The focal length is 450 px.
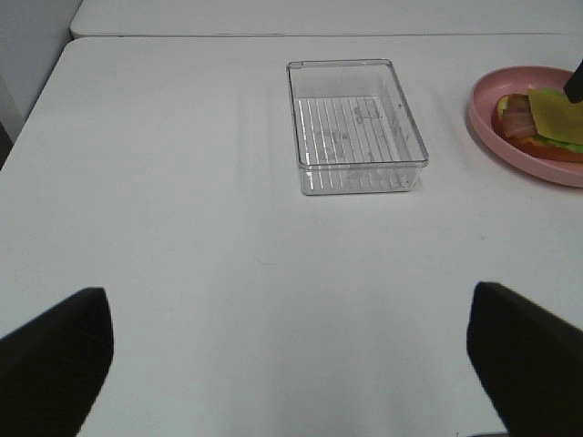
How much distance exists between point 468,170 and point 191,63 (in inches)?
15.77

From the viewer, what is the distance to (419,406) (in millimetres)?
340

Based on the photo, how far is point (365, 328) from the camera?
381 mm

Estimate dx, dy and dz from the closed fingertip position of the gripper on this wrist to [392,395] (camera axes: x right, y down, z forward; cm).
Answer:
(7.8, 11.8, 22.4)

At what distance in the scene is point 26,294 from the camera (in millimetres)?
395

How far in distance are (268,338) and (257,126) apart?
10.88 inches

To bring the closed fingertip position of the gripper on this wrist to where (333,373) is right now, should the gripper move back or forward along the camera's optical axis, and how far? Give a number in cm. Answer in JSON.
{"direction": "forward", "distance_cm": 23.4}

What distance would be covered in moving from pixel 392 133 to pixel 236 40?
0.296 metres

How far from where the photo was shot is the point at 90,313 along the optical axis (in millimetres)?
108

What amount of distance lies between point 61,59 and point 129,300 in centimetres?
42.1

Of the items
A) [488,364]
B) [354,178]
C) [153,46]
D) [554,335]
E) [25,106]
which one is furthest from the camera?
[153,46]

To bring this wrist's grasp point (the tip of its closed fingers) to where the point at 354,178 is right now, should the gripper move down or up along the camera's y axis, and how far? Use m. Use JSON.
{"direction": "up", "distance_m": 0.052}

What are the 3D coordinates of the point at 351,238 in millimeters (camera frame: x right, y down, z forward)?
(61, 40, 444)

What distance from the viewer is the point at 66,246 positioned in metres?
0.430

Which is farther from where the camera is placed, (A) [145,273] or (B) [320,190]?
(B) [320,190]

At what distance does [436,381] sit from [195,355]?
191 mm

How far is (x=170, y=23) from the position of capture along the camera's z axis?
715 millimetres

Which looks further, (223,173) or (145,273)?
(223,173)

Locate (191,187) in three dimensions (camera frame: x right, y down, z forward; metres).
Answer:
(-0.106, -0.012, 0.485)

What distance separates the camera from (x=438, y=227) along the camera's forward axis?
1.498 ft

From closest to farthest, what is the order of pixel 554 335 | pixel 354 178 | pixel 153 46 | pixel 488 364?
pixel 554 335, pixel 488 364, pixel 354 178, pixel 153 46

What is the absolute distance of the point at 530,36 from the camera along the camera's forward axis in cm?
70.9

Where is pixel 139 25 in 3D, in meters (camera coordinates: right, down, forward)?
(-0.235, -0.272, 0.709)

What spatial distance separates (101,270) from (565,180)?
477 millimetres

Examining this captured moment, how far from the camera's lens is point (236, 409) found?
33.6 centimetres

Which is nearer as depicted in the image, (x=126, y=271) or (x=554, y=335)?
(x=554, y=335)

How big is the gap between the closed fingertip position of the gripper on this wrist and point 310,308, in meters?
0.280
